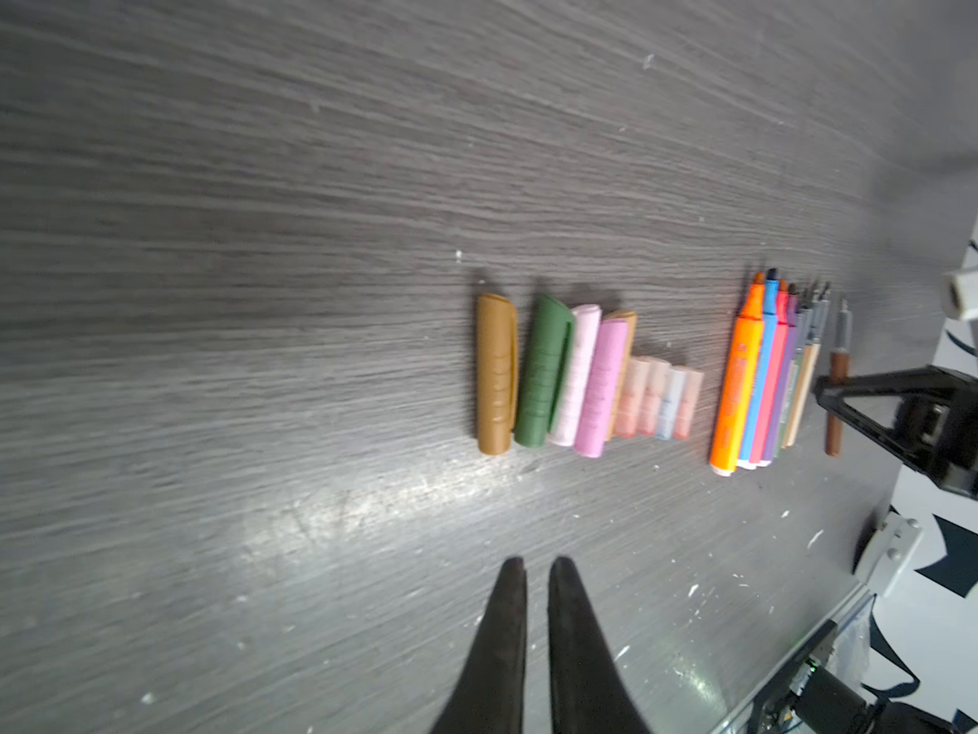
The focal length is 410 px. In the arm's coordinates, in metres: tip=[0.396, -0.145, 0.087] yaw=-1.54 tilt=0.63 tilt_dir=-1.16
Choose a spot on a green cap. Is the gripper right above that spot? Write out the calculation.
Green cap: at (550, 337)
Where the gripper would land: (419, 453)
Gap right in the image ≈ 0.050 m
Gap up in the image ≈ 0.037 m
Image right, in the arm's axes = (cos(yaw), sin(yaw)) = (cos(-1.54), sin(-1.54)) = (0.031, -1.000)
Image up, in the arm's axes = (-sin(yaw), cos(yaw)) = (1.000, 0.031)
Move = gap right * image right + gap up * image up = 0.050 * (0.031, -1.000) + 0.037 * (1.000, 0.031) = (0.039, -0.049) m
Goal = tip + move = (0.396, -0.145) + (0.039, -0.049) = (0.435, -0.194) m
Distance to move = sqrt(0.039^2 + (-0.049)^2) = 0.063 m
Lined up (within 0.02 m)? 0.063 >= 0.02, so no
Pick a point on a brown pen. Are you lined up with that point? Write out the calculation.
Brown pen: at (840, 358)
Where the gripper would land: (419, 453)
Gap right in the image ≈ 0.343 m
Gap up in the image ≈ -0.016 m, ignoring height (the point only appears above the landing spot because of the viewpoint)
Image right, in the arm's axes = (cos(yaw), sin(yaw)) = (cos(-1.54), sin(-1.54)) = (0.031, -1.000)
Image up, in the arm's axes = (-sin(yaw), cos(yaw)) = (1.000, 0.031)
Move = gap right * image right + gap up * image up = 0.343 * (0.031, -1.000) + (-0.016) * (1.000, 0.031) = (-0.005, -0.343) m
Goal = tip + move = (0.396, -0.145) + (-0.005, -0.343) = (0.391, -0.488) m
Distance to move = sqrt((-0.005)^2 + (-0.343)^2) = 0.343 m
Lined up (within 0.02 m)? 0.343 >= 0.02, so no
